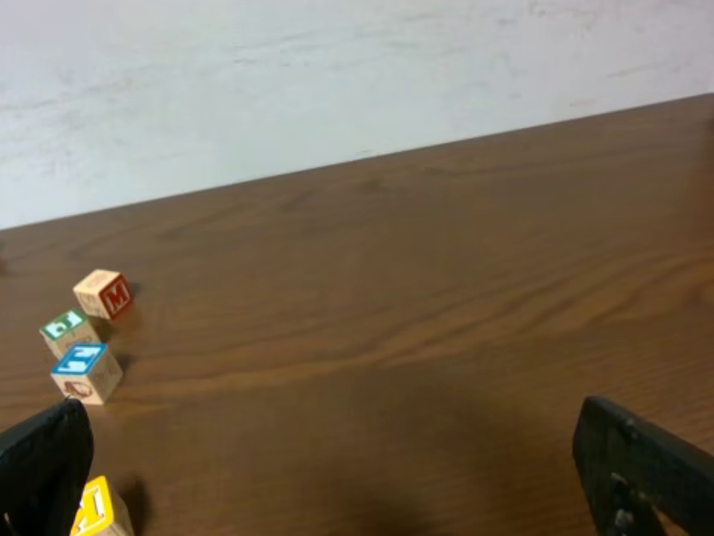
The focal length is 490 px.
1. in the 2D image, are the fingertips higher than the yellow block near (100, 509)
yes
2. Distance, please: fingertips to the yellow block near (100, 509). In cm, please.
19.8 cm
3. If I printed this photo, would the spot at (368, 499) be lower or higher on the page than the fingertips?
lower
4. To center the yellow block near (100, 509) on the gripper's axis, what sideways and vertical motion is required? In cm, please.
11.0 cm left / 13.7 cm down
